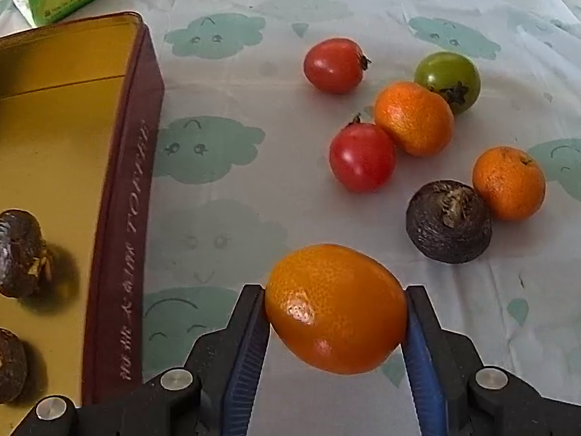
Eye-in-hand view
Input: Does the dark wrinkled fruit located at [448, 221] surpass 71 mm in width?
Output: no
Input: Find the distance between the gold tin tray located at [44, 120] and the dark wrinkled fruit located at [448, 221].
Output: The estimated distance from the dark wrinkled fruit located at [448, 221] to the gold tin tray located at [44, 120] is 237 mm.
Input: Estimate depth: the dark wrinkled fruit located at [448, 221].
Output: Relative to the camera, the dark wrinkled fruit located at [448, 221] sits at a depth of 175 mm.
